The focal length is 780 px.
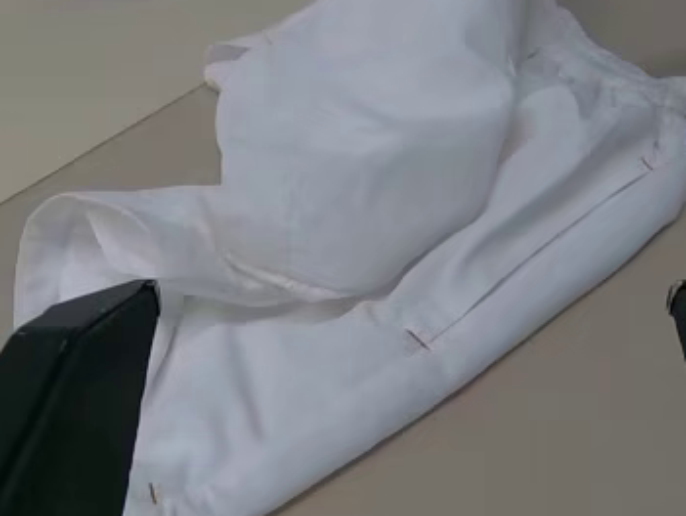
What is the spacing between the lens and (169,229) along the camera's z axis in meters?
0.305

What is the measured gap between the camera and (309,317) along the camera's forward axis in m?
0.287

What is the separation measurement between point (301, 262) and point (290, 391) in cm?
6.0

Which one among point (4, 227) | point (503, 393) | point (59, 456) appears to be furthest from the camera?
point (4, 227)

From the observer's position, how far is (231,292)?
0.302 meters

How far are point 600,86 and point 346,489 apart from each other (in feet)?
0.768

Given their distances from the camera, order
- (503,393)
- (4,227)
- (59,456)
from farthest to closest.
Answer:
1. (4,227)
2. (503,393)
3. (59,456)

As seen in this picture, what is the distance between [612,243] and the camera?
11.73 inches

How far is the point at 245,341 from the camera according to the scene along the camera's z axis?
282 mm

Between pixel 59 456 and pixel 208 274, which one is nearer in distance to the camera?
pixel 59 456

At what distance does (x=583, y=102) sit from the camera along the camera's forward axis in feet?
1.174

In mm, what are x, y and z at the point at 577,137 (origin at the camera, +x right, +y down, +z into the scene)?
(105, -54, 343)

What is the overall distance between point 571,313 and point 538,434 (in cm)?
5.6

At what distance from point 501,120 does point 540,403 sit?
0.464ft

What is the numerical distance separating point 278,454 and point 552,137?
19.2 centimetres

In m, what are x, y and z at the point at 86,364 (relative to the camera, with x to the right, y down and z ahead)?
(-0.025, 0.011, 0.075)

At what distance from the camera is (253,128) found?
365 mm

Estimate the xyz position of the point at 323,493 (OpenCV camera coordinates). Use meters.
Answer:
(-0.006, 0.074, 0.239)

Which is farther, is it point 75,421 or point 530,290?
point 530,290

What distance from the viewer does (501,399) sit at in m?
0.255

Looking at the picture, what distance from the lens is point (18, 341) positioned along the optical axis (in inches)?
3.01

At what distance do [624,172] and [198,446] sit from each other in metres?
0.207

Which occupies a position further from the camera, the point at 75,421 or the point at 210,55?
the point at 210,55
